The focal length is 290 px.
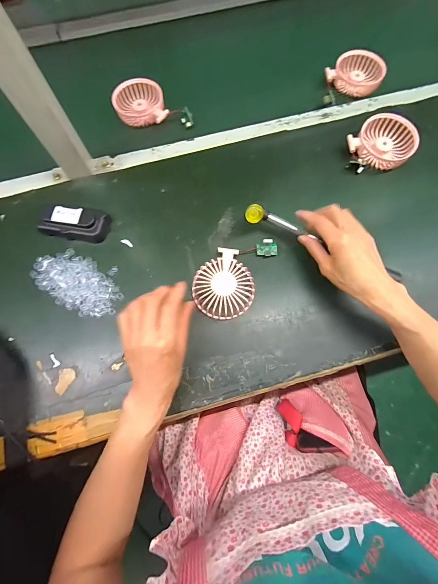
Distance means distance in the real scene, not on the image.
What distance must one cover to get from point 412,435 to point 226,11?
149.6 cm

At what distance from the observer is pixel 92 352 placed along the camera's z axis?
40.3 cm

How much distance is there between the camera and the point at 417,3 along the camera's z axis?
78.9 centimetres

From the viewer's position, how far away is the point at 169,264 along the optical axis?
44.3cm

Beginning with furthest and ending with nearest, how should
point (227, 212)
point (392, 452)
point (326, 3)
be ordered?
1. point (392, 452)
2. point (326, 3)
3. point (227, 212)

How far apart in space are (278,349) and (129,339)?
202 millimetres

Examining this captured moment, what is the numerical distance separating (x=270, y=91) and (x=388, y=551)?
126.8cm

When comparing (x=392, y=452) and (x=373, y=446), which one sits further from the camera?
(x=392, y=452)

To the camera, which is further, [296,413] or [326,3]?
[326,3]

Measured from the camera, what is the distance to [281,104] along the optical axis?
1087 millimetres

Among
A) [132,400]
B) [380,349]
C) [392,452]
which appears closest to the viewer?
[132,400]

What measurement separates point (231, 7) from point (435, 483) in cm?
119.0

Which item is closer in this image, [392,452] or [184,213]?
[184,213]

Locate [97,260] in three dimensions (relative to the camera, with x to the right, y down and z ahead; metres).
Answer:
(-0.185, -0.048, 0.440)

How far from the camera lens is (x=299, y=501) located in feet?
0.980

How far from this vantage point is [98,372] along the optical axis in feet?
1.302

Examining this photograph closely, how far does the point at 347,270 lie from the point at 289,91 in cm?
99.7

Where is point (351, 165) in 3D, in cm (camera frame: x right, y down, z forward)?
(22.1, -21.2, 48.3)

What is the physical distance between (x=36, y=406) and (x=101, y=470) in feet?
0.444

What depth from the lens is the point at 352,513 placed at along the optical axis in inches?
10.28

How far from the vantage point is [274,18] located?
895mm

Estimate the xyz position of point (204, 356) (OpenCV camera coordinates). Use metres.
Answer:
(-0.021, 0.090, 0.403)

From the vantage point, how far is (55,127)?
0.391 m
